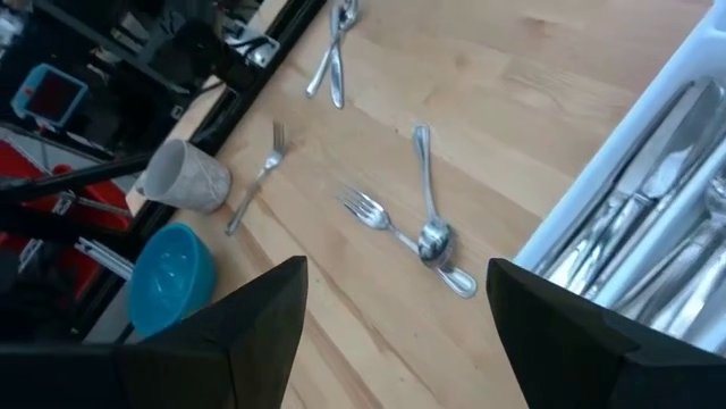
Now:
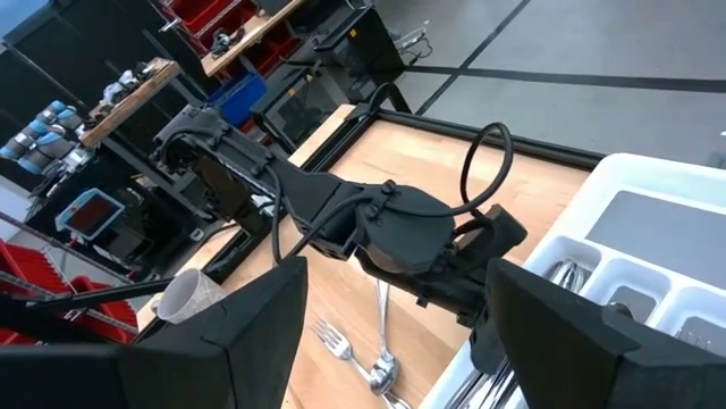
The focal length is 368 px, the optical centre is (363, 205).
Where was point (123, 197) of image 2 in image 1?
[83, 75]
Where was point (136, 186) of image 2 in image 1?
[97, 62]
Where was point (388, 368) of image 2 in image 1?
[441, 236]
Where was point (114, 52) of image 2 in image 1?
out of view
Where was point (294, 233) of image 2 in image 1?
[294, 86]
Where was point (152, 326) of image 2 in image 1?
[145, 210]
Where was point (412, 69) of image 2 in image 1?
out of view
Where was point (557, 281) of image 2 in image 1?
[687, 109]
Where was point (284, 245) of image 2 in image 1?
[284, 105]
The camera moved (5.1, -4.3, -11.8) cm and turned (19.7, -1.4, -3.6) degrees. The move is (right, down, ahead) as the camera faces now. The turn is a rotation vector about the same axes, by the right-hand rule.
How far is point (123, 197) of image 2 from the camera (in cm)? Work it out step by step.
Match in image 1: (83, 75)
Lens distortion: small
Corrected for the turn = (83, 75) rotated by (-19.7, 1.4, 3.6) degrees = (118, 192)
Disparity in x = 118 - 123 = -5 px, too small to triangulate
Depth: about 247.9 cm
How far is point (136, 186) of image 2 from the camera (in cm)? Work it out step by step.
Match in image 1: (97, 62)
Lens distortion: small
Corrected for the turn = (97, 62) rotated by (-19.7, 1.4, 3.6) degrees = (134, 182)
Disparity in y = 182 - 186 = -4 px, too small to triangulate
Depth: about 263.8 cm
